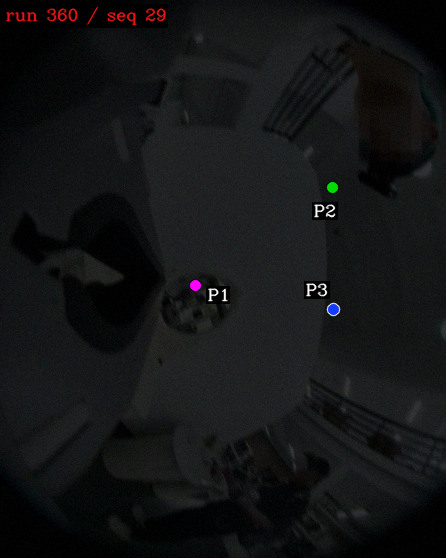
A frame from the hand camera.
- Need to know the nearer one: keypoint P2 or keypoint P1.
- keypoint P1
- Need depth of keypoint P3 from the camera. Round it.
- roughly 3.7 metres
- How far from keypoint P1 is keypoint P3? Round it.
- roughly 4.8 metres
